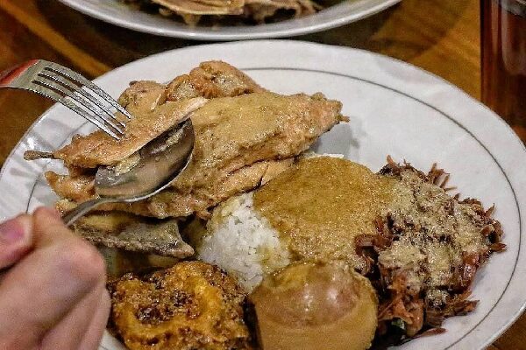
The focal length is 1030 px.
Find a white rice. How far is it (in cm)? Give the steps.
Pixel: (245, 241)
Endpoints: (223, 269), (309, 151)
Size in the image = sqrt((309 - 223)**2 + (269 - 151)**2) = 146 px
True size ~ 6.2 cm
Depth = focal length * true size / size in the image = 1030 * 6.2 / 146 = 43.7 cm
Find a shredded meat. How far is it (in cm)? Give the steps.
Pixel: (425, 252)
Endpoints: (411, 336), (441, 170)
Size in the image = sqrt((441 - 411)**2 + (336 - 170)**2) = 169 px
True size ~ 6.7 cm
Depth = focal length * true size / size in the image = 1030 * 6.7 / 169 = 40.8 cm
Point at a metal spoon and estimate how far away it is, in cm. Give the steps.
Pixel: (143, 173)
Endpoints: (66, 222), (194, 136)
Size in the image = sqrt((194 - 66)**2 + (222 - 136)**2) = 154 px
True size ~ 6.4 cm
Depth = focal length * true size / size in the image = 1030 * 6.4 / 154 = 42.8 cm
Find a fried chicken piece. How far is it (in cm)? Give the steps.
Pixel: (239, 147)
Endpoints: (103, 207), (323, 97)
Size in the image = sqrt((323 - 103)**2 + (207 - 97)**2) = 246 px
True size ~ 10.6 cm
Depth = focal length * true size / size in the image = 1030 * 10.6 / 246 = 44.4 cm
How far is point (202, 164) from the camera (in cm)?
43.4
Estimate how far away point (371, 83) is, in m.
0.496
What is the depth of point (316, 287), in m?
0.382
